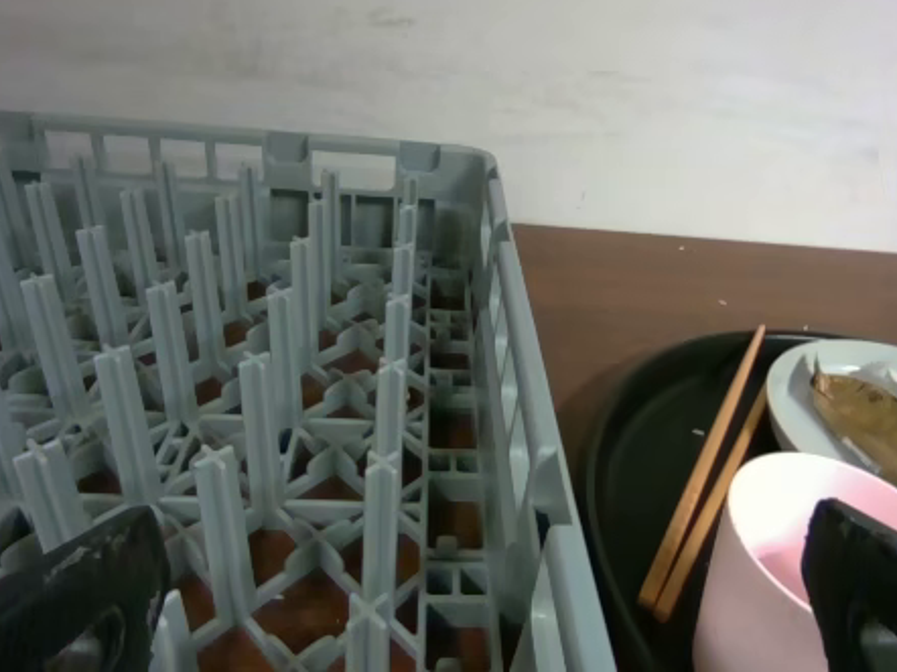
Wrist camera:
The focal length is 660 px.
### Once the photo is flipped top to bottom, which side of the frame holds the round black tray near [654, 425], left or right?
right

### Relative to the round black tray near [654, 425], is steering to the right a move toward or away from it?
toward

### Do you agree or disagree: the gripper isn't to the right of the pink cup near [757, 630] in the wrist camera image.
agree

